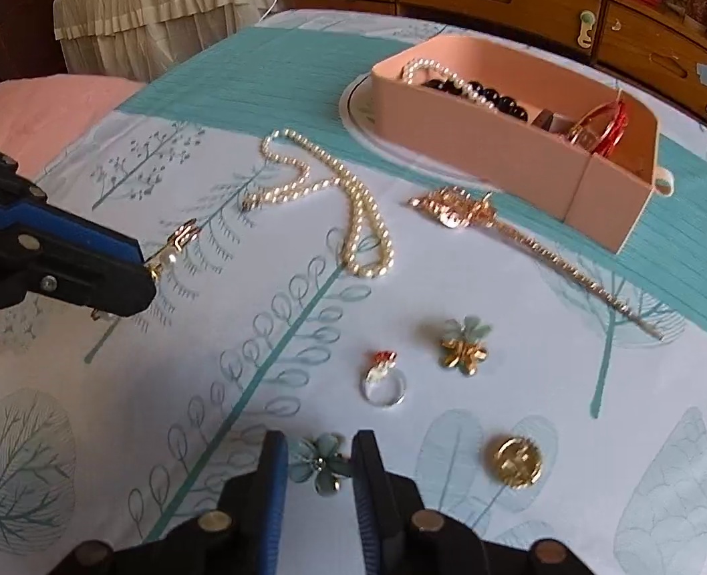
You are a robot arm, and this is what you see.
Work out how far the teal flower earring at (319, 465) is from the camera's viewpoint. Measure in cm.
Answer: Looks like 13.8 centimeters.
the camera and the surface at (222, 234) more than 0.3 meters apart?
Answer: No
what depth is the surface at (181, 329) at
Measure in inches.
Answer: Depth: 6.9 inches.
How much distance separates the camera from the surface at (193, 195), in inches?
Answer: Around 9.2 inches.
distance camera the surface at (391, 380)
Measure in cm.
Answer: Roughly 15.8 centimeters.
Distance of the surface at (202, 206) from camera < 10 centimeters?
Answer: No
